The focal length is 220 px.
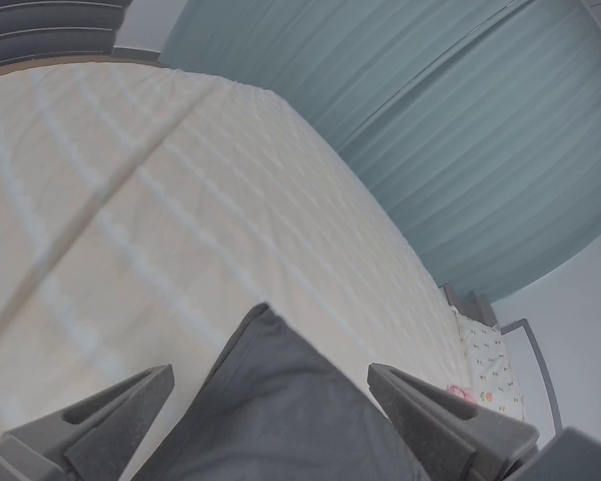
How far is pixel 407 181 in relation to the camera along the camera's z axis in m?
1.287

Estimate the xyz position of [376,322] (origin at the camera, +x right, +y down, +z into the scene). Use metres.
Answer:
(0.154, 0.158, 0.401)

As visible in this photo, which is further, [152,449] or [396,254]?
[396,254]

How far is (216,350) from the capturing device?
0.543ft

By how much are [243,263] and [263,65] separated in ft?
4.993

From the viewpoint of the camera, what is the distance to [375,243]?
65.6cm

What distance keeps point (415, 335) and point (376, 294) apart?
21.1 centimetres

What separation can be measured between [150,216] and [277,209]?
0.210m

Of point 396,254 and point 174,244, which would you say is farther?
point 396,254

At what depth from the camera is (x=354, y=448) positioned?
197mm

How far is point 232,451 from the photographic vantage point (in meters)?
0.118

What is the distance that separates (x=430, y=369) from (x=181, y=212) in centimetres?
69.9

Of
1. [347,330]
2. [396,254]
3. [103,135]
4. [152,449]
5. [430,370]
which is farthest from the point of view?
[396,254]

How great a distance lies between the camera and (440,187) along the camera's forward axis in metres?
1.233

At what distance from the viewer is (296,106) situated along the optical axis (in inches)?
50.16

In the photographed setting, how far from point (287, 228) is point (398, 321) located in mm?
362

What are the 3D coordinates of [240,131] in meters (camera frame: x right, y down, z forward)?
(-0.129, -0.249, 0.451)

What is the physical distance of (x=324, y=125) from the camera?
4.199 feet

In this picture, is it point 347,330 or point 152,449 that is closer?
point 152,449

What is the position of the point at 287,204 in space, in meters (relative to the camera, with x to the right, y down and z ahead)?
(-0.023, -0.067, 0.401)

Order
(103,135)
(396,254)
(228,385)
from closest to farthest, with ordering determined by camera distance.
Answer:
1. (228,385)
2. (103,135)
3. (396,254)

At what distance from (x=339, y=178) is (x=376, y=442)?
0.753 metres

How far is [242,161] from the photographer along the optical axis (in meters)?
0.378
